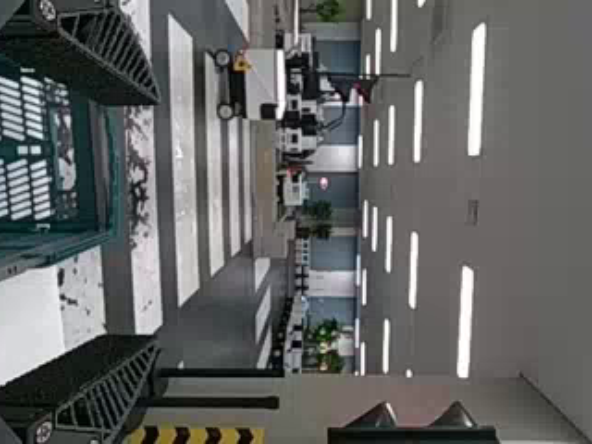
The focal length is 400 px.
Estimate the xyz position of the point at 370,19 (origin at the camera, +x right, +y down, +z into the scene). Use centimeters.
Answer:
(207.6, -561.0, 1095.1)

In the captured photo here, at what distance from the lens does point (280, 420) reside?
8.247ft

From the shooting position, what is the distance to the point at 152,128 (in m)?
2.704

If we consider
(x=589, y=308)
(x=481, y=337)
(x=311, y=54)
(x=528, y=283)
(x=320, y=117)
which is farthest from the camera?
(x=320, y=117)

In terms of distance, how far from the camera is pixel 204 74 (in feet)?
12.662

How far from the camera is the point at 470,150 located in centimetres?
401.1

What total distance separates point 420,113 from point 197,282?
169.01 inches

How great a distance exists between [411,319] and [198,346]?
3979mm

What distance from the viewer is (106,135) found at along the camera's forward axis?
0.439m

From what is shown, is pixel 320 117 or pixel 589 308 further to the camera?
pixel 320 117

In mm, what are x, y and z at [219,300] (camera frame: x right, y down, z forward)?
(-853, 880, 4519)

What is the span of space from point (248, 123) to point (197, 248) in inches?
121.47

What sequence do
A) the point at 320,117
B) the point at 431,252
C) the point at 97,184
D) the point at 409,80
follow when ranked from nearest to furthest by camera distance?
the point at 97,184 < the point at 431,252 < the point at 409,80 < the point at 320,117

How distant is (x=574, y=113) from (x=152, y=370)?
3147 mm

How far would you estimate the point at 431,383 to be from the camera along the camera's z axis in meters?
2.944

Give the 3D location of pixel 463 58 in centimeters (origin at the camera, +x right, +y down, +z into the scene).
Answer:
(183.7, -179.9, 431.0)

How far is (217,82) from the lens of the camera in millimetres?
4316

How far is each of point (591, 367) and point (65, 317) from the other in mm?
2790

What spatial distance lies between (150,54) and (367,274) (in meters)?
9.866

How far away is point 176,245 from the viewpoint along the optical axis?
315.7 centimetres

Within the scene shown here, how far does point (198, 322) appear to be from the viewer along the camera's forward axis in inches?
147.92

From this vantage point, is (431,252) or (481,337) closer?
(481,337)
